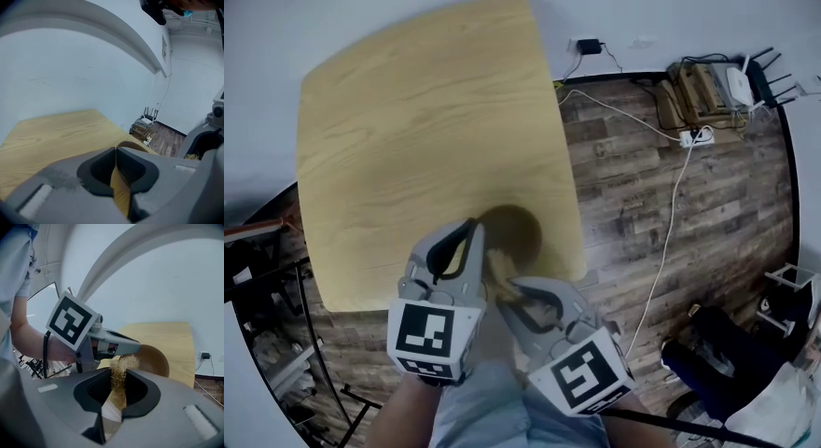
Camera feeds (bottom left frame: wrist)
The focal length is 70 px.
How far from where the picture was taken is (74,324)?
84 mm

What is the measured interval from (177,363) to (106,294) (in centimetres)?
87.4

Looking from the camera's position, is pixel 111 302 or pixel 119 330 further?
pixel 111 302

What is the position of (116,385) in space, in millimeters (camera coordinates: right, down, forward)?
(7, 83, 95)

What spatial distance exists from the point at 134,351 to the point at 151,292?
1.609ft

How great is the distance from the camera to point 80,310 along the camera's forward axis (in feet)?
0.263

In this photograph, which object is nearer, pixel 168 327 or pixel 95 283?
pixel 168 327

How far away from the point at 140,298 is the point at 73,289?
1.265m

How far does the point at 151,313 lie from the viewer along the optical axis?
1.536ft

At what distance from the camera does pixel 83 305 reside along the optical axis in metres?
0.079

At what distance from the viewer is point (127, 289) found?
50.8cm

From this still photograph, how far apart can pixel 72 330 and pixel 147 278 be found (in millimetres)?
574

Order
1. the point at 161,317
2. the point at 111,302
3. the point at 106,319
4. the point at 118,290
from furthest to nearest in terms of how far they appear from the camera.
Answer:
the point at 106,319
the point at 111,302
the point at 118,290
the point at 161,317

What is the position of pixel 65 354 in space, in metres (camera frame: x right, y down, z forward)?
(-0.095, 0.038, 0.120)

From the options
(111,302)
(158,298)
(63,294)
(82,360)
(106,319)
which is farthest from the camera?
(106,319)

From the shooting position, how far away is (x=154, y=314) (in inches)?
17.82

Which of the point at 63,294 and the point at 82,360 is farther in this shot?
the point at 82,360

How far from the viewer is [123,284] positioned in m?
0.511

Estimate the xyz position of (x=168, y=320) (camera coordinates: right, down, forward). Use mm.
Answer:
(424, -117, 383)

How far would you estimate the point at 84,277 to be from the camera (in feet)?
2.092

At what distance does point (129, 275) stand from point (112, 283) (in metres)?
0.216

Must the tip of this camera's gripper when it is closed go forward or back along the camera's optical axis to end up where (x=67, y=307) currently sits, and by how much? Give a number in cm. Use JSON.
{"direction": "back", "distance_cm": 3.0}

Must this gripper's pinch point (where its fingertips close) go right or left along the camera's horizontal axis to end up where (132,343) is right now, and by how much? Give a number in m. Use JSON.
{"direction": "right", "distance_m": 0.038}

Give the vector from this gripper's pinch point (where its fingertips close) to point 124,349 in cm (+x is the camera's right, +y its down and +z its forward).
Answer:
(2.0, -2.3, 2.4)

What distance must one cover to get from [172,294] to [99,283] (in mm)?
791

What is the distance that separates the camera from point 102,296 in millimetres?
787

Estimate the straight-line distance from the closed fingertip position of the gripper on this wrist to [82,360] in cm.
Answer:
5.8
